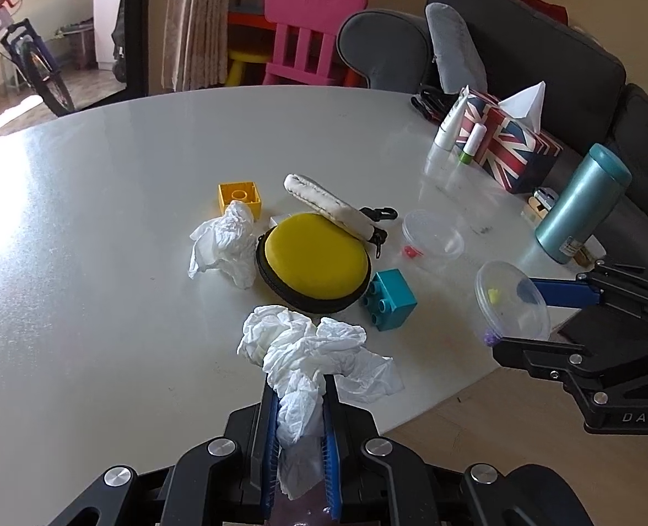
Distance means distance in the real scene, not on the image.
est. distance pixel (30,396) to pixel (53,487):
6.4 centimetres
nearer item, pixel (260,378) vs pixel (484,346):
pixel (260,378)
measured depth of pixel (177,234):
26.4 centimetres
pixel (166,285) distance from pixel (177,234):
5.4 centimetres
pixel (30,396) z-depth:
14.5 centimetres
